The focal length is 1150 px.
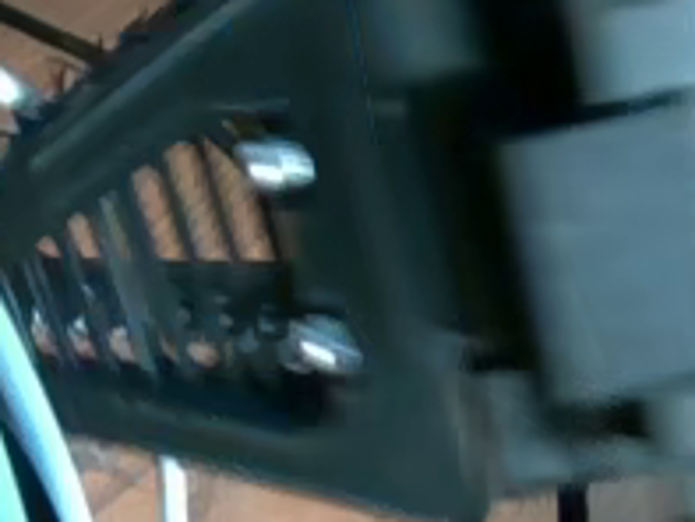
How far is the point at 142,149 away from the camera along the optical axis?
0.401ft

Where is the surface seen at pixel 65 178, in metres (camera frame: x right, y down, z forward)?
(-0.032, -0.009, 0.126)

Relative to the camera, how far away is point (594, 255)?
0.375 feet

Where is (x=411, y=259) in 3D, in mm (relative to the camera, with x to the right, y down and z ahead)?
(6, 0, 119)

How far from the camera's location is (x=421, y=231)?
0.119m

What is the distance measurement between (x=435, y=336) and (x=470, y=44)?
0.029 meters

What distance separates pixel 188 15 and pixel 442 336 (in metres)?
0.042

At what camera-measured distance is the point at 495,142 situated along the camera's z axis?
0.115 m

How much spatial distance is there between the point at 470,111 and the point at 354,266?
19 millimetres

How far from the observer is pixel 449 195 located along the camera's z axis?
0.393 ft

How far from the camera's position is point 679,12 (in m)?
0.109

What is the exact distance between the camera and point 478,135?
0.383ft

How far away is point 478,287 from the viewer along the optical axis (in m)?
0.122

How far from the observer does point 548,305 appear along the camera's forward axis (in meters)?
0.117

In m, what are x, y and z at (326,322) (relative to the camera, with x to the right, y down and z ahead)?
(-0.003, 0.007, 0.126)

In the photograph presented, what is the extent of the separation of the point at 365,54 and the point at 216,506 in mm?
257

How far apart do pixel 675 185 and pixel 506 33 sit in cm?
2.2
